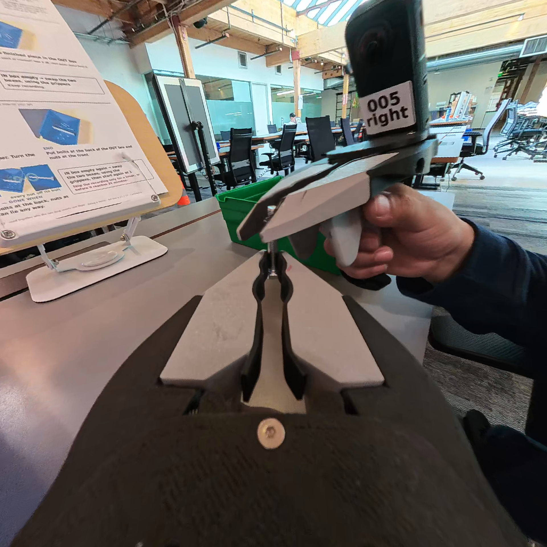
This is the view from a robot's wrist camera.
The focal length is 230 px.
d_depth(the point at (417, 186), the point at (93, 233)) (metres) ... 0.88
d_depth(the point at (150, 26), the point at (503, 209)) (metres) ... 2.39
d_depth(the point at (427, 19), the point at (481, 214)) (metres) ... 2.41
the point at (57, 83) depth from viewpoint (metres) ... 0.36
